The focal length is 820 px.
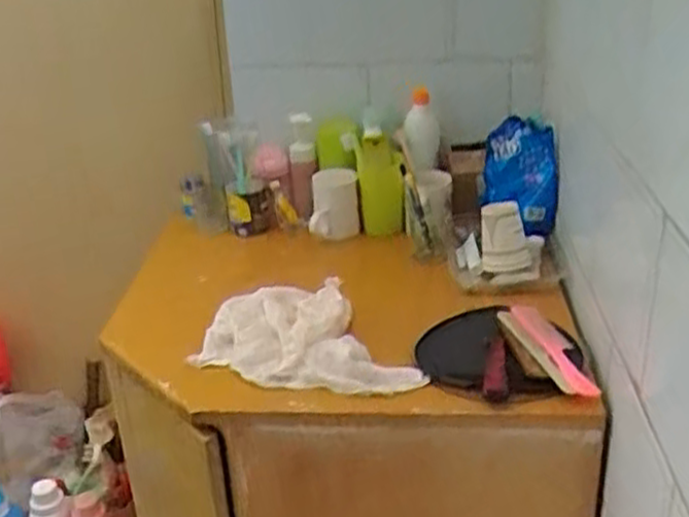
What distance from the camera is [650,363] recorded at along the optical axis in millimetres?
843

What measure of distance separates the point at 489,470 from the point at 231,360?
359mm

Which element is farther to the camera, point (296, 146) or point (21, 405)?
point (21, 405)

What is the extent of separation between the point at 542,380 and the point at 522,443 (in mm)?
76

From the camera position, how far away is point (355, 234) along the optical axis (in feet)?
4.664

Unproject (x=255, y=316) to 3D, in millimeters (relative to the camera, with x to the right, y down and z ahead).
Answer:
(-118, 78, 1092)

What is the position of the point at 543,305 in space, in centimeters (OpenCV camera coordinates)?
(28.1, 6.6, 116.3)

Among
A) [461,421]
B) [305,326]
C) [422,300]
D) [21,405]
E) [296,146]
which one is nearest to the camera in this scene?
[461,421]

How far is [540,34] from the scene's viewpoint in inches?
55.42

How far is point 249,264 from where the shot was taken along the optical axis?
1.358 metres

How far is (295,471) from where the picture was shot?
3.225ft

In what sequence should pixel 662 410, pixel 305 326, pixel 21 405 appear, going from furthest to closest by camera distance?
pixel 21 405
pixel 305 326
pixel 662 410

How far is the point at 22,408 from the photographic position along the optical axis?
172.2 centimetres

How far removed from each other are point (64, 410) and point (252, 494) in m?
0.873

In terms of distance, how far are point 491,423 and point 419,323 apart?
1.107 ft

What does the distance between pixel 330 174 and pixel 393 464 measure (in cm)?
56.0

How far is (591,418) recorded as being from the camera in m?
0.925

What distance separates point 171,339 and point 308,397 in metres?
0.395

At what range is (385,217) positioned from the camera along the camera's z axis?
4.654 ft

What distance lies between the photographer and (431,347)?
111.7 cm

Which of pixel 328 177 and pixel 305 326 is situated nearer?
pixel 305 326

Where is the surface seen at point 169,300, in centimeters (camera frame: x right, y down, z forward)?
(-27.5, 6.5, 128.5)

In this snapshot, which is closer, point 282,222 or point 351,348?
point 351,348
